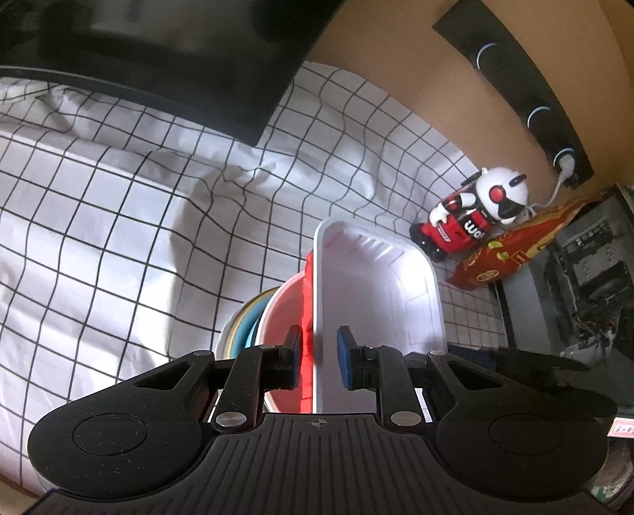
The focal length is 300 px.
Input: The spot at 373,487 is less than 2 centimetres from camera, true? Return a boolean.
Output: false
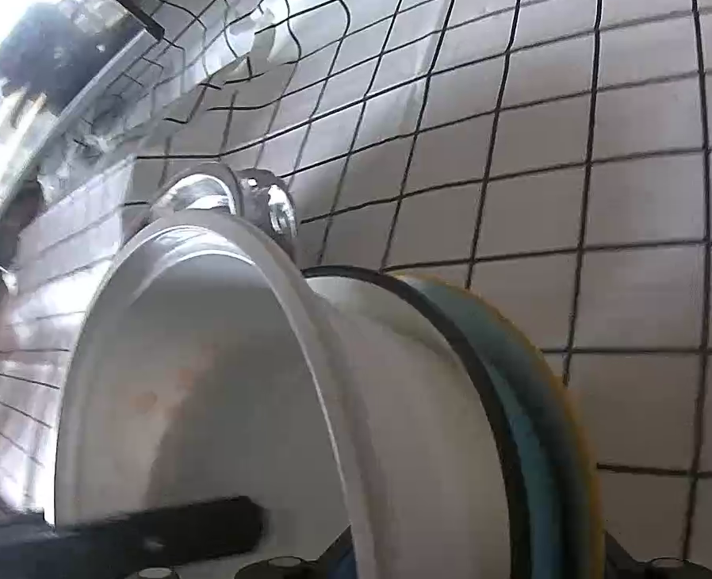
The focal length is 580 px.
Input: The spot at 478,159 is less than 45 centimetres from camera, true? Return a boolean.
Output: true
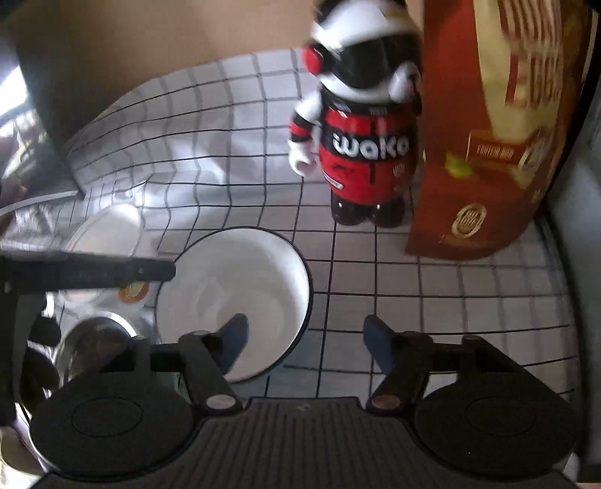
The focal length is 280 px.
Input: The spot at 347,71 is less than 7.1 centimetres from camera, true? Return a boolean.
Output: false
